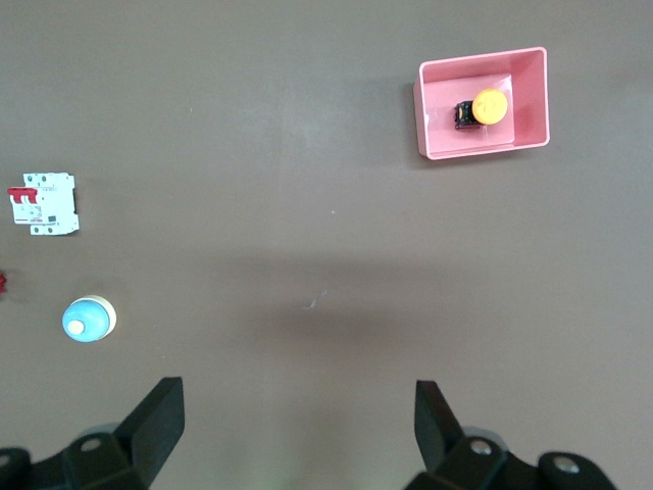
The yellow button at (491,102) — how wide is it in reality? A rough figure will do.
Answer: It's about 4 centimetres across.
